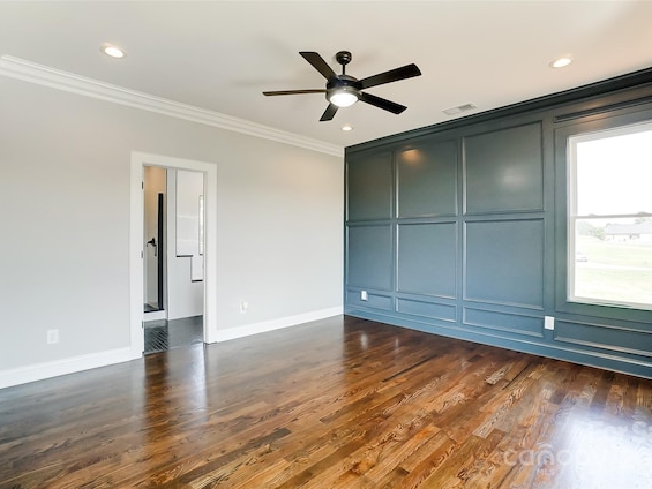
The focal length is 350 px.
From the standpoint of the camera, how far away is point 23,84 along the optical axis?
10.0 ft

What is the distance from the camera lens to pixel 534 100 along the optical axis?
12.0 ft

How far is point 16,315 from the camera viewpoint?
9.95ft

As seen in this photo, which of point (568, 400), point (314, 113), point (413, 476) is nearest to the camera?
point (413, 476)

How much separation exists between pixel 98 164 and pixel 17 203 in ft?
2.35

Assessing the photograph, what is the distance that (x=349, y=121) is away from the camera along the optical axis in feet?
14.4

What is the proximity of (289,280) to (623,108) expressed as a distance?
4.18 m

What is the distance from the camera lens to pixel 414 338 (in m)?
4.35

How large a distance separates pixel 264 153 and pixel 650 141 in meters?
4.10

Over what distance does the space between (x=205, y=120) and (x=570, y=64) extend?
3.69 m

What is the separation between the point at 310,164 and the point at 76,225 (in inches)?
120

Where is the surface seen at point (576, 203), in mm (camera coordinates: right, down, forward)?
(2537, -414, 3430)

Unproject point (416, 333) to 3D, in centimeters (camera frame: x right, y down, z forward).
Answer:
(120, 118, 456)

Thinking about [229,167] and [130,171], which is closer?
[130,171]

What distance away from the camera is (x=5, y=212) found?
2.98m

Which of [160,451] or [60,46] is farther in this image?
[60,46]

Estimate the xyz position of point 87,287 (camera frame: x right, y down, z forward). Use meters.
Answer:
(-2.25, 0.41, 3.38)

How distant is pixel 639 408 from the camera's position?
7.99 feet

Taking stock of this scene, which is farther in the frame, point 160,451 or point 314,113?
point 314,113

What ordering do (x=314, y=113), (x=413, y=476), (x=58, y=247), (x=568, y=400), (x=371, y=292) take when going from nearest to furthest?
(x=413, y=476) → (x=568, y=400) → (x=58, y=247) → (x=314, y=113) → (x=371, y=292)

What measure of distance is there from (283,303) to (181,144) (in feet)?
7.89

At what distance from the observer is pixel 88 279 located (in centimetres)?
338

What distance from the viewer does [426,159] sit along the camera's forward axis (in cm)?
468
